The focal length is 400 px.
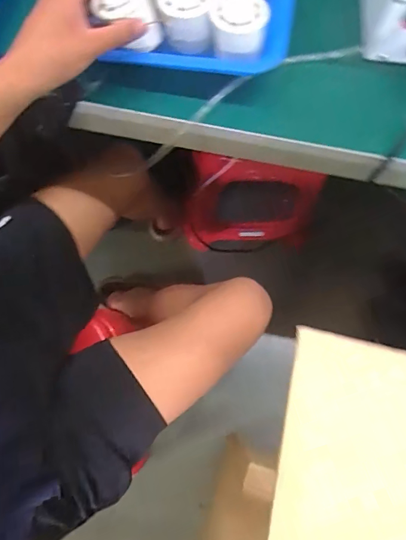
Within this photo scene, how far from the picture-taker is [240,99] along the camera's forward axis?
1.448ft

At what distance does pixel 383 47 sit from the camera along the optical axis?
0.420 metres

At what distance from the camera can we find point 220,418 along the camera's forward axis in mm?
1055

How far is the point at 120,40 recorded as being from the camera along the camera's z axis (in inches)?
15.29

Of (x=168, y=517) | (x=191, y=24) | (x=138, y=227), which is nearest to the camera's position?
(x=191, y=24)

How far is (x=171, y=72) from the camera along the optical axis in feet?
1.409

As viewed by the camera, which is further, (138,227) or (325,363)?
(138,227)

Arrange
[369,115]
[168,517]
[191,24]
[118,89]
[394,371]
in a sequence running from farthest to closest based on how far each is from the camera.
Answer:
[168,517], [369,115], [118,89], [191,24], [394,371]

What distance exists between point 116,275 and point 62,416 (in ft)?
1.856

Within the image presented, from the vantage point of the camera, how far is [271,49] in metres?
0.408

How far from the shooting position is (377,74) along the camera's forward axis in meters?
0.455

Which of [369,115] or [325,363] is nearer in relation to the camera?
[325,363]

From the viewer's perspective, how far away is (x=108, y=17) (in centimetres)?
38.6

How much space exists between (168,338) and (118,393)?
0.315ft

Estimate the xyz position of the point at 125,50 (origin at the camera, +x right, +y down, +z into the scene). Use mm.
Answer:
(-83, -233, 410)

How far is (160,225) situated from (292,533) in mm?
977

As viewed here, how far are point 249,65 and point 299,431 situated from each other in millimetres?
363

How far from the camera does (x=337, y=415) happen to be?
0.245 meters

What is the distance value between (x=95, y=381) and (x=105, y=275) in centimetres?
52.3

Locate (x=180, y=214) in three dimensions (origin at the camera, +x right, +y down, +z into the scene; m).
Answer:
(-0.064, -0.157, 1.123)

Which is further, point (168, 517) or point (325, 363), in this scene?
point (168, 517)

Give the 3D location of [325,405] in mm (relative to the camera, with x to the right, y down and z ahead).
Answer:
(74, 80, 245)

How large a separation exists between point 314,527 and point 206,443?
86.1 cm
